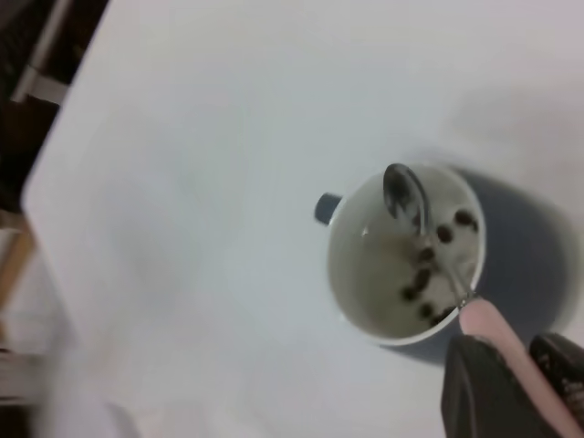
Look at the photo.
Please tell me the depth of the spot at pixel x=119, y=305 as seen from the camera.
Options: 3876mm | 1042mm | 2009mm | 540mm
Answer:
540mm
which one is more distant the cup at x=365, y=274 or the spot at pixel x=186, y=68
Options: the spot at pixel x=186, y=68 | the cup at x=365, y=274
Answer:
the spot at pixel x=186, y=68
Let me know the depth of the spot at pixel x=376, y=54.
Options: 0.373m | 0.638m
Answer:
0.373m
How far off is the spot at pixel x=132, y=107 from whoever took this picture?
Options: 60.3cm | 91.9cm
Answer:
60.3cm
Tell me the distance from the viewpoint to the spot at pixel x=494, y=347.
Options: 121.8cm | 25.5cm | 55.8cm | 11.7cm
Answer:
11.7cm
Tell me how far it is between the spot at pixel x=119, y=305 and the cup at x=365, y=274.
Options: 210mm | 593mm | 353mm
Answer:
353mm
